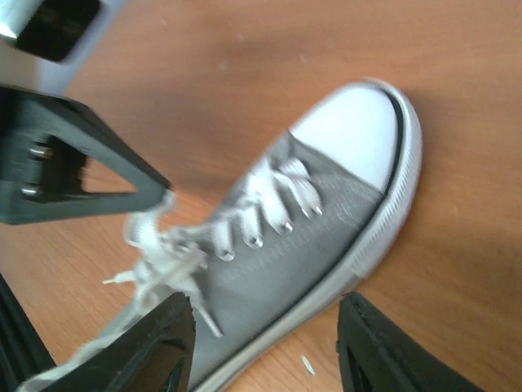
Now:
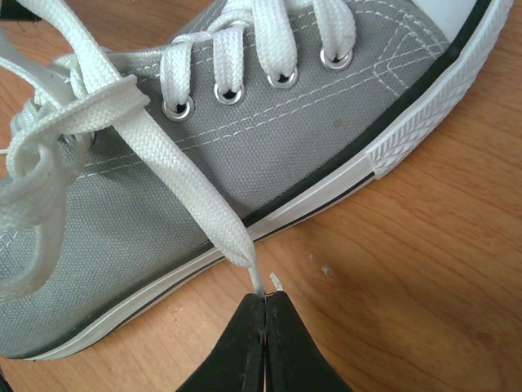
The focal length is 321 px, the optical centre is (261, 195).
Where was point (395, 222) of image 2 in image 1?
[382, 308]
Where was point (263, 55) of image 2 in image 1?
[269, 218]
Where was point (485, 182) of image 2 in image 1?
[439, 271]
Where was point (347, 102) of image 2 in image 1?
[325, 236]
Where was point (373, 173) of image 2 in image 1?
[356, 276]
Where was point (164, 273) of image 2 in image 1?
[227, 362]
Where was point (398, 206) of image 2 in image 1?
[383, 295]
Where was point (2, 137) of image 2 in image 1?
[110, 272]
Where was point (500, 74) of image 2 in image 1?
[435, 194]
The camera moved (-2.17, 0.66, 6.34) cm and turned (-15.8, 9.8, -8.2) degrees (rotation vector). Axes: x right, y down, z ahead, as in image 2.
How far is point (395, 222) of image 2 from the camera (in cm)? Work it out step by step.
Match in image 1: (382, 308)
Lens distortion: small
Corrected for the turn = (382, 308) rotated by (15.8, -9.8, 8.2) degrees = (308, 223)
Disparity in x = 308 - 395 = -87 px
Pixels from centre = 308 - 261 = 47 px
Depth = (focal length * move right - pixels from centre * move ahead) / disparity = (321 * (-2.17) - 47 * 6.34) / (-87) = (-696.57 - 297.98) / (-87) = -994.55 / (-87) = 11.4 cm
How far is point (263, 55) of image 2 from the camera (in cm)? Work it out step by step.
Match in image 1: (269, 218)
Lens distortion: small
Corrected for the turn = (269, 218) rotated by (15.8, -9.8, 8.2) degrees = (216, 125)
Disparity in y = 125 - 55 = 70 px
Pixels from centre = 125 - 195 = -70 px
Depth = (focal length * move down - pixels from centre * move ahead) / disparity = (321 * 0.66 - (-70) * 6.34) / 70 = (211.86 - (-443.8)) / 70 = 655.66 / 70 = 9.4 cm
